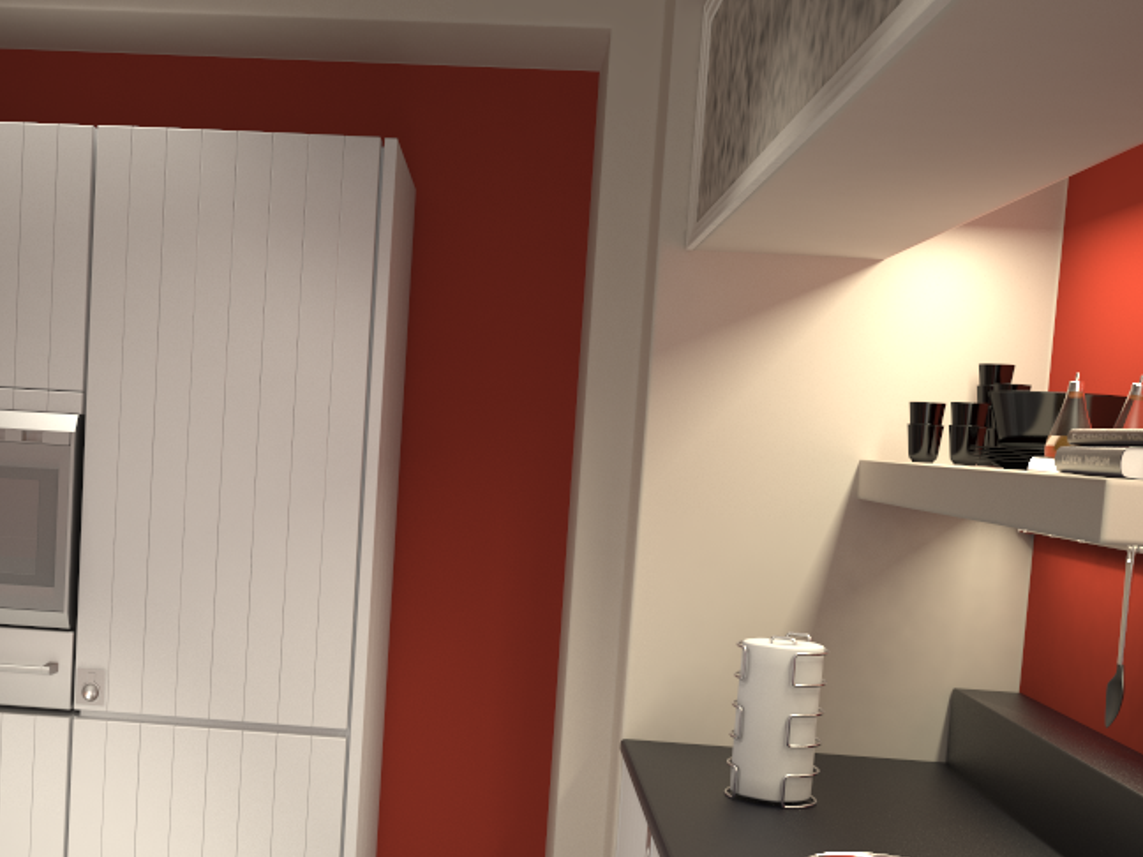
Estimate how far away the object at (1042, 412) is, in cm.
275.6
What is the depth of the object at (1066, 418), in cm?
250.5
